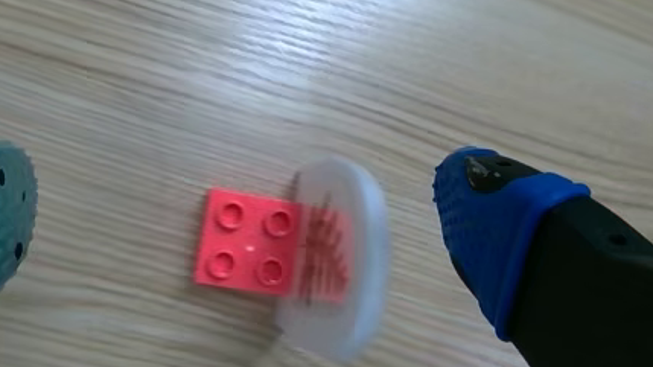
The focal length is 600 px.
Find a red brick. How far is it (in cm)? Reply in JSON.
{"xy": [247, 241], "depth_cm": 20.6}
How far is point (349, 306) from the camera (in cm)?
14.8
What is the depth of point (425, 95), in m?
0.252
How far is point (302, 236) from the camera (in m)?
0.200
